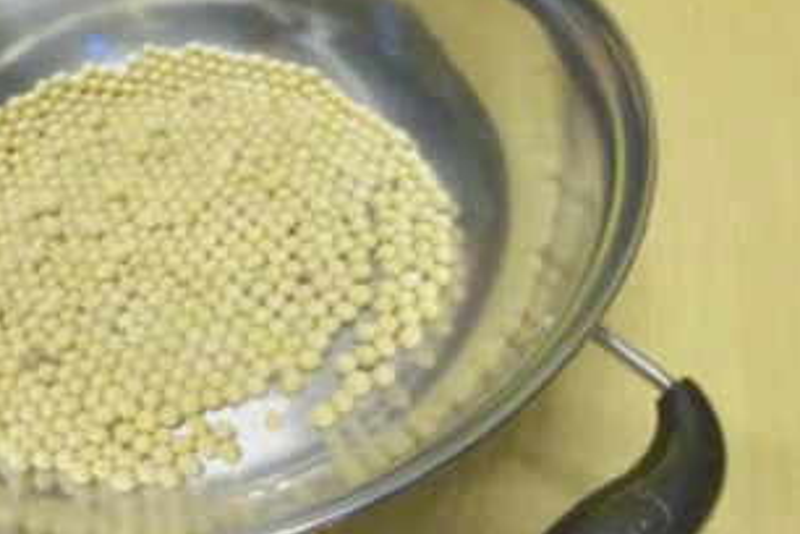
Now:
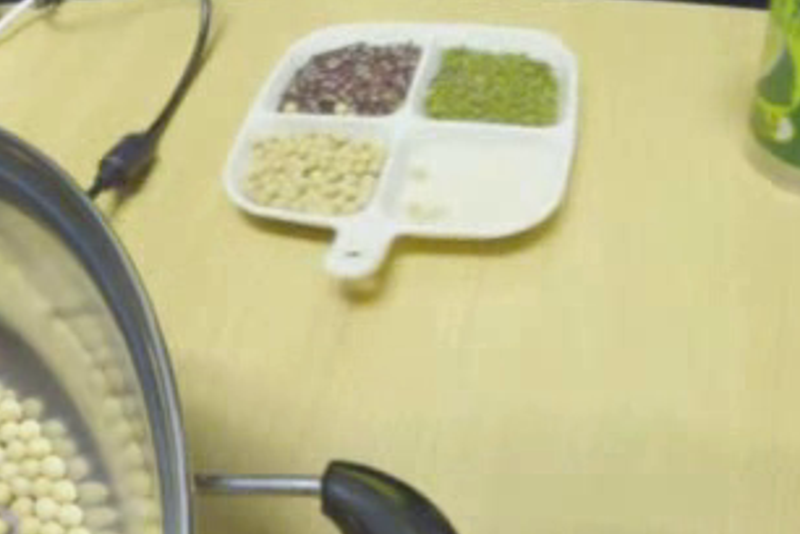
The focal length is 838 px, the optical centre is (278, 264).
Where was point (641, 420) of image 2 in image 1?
hidden
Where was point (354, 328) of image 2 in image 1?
out of view
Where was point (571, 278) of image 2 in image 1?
out of view
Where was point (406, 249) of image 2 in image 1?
out of view
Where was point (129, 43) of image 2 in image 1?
out of view
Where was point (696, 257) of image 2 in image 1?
out of view
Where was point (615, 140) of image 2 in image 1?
out of view
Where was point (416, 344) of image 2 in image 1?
out of view
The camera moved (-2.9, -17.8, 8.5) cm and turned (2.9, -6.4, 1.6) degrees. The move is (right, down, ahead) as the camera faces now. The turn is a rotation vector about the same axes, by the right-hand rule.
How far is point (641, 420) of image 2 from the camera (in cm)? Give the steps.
In image 1: hidden, so can't triangulate
Depth by eye ≈ 27.9 cm
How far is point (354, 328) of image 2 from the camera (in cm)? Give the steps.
In image 1: out of view, so can't triangulate
Depth by eye ≈ 33.9 cm
